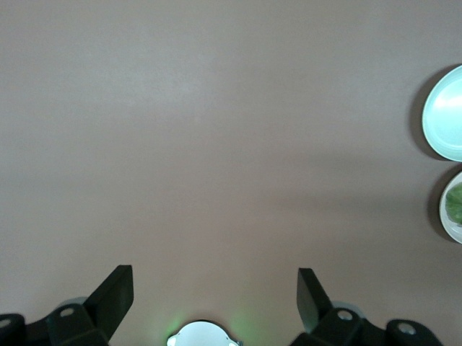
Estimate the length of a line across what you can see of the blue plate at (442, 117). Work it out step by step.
Physical span: about 15.3 cm
Opposite edges: (442, 78), (442, 156)
Span in the image = 156 - 78 = 78 px
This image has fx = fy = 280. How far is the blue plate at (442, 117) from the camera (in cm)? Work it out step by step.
Depth = focal length * physical span / span in the image = 280 * 15.3 / 78 = 54.9 cm
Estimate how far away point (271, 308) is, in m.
0.696
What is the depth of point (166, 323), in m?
0.723
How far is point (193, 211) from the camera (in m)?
0.654
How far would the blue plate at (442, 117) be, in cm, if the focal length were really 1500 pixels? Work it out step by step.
Depth = focal length * physical span / span in the image = 1500 * 15.3 / 78 = 294.2 cm
